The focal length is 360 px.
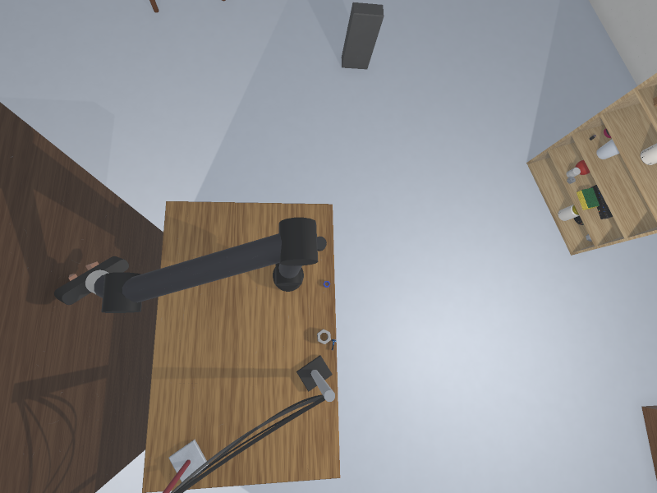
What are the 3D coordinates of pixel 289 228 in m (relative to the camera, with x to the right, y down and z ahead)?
(-0.071, -0.032, 0.651)

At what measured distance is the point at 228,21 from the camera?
2.04 metres

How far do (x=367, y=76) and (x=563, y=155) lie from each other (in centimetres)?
115.2

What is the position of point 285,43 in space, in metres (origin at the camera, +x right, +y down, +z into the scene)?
(-0.248, -1.165, 2.048)

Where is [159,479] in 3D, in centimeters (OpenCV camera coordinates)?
(-45.1, 62.2, 95.0)

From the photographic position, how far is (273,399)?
3.369 ft

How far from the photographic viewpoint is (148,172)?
1783 millimetres

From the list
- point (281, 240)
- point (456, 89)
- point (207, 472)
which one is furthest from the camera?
point (456, 89)

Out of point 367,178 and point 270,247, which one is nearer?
point 270,247

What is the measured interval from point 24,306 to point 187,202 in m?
0.52

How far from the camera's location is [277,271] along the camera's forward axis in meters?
0.97

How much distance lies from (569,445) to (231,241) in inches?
73.61

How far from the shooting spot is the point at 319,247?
1.12 meters

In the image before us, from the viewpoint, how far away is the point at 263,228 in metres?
1.14

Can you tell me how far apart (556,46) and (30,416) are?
10.039 ft

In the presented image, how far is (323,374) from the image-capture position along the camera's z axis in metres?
1.04

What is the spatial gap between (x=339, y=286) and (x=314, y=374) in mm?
821

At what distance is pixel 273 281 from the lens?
107.3 cm

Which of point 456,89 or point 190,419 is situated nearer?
point 190,419

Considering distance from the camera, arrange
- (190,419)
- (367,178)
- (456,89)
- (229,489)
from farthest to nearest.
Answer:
(456,89)
(367,178)
(229,489)
(190,419)

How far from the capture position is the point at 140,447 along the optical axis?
1277 millimetres

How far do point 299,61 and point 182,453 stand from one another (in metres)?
1.95

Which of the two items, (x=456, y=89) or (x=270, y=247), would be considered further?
(x=456, y=89)
